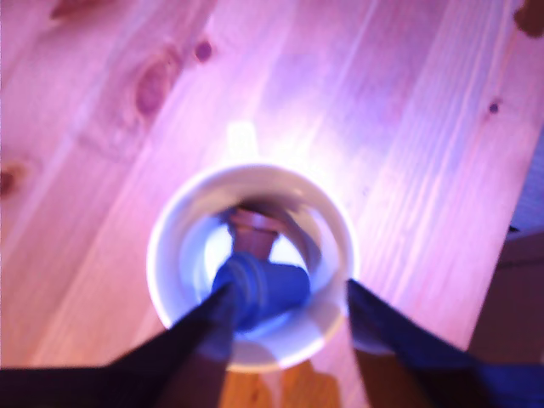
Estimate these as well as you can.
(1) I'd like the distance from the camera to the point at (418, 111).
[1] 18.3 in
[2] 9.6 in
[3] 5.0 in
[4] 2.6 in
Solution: 2
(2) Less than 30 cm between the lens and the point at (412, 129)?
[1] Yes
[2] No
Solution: 1
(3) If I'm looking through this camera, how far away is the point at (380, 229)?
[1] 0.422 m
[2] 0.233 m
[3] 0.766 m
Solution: 2
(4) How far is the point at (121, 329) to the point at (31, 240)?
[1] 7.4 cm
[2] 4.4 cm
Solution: 1
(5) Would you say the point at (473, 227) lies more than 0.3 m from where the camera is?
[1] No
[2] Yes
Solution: 1
